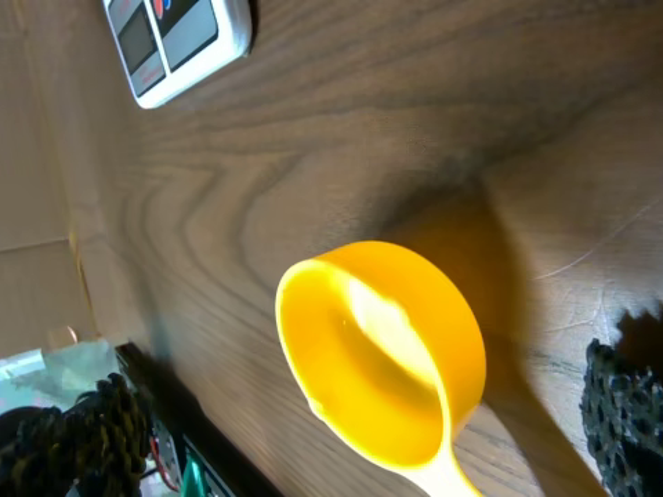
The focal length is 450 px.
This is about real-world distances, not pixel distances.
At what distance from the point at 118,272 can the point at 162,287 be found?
0.677 ft

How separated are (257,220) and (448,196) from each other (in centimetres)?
12.1

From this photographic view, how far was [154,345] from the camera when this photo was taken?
500 millimetres

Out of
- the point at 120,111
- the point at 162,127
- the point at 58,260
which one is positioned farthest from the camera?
the point at 58,260

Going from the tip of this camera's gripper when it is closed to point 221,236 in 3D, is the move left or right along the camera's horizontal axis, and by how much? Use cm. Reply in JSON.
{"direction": "left", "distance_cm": 6.7}

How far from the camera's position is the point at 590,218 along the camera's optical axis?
9.3 centimetres

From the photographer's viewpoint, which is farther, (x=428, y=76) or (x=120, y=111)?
(x=120, y=111)

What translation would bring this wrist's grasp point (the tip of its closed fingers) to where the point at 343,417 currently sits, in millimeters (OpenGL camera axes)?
(1, -20, -48)

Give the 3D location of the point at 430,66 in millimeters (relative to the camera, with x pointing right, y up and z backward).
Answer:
(26, 48, -118)

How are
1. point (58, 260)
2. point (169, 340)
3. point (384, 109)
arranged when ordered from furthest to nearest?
point (58, 260), point (169, 340), point (384, 109)

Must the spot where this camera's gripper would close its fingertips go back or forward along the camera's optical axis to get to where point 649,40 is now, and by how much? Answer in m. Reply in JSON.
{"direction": "back", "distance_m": 0.017}

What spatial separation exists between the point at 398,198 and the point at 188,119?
0.178m

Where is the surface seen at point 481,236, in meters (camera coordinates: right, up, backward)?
(0.039, 0.003, -0.117)

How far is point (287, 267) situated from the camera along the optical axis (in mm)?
208

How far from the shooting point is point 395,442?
13.0 cm

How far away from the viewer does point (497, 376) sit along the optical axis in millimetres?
122

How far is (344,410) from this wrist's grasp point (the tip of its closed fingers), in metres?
0.053

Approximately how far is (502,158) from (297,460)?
20.7 cm

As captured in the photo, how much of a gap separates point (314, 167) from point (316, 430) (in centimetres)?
12.9

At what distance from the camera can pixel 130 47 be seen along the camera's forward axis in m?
0.270

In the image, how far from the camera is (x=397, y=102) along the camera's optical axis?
0.131 m

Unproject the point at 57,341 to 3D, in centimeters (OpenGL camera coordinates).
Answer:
(-54.9, -18.7, -91.1)

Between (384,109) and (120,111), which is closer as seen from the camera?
(384,109)

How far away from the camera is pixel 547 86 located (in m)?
0.094

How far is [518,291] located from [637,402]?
0.039m

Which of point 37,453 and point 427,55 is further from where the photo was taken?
point 427,55

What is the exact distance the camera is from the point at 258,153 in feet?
0.677
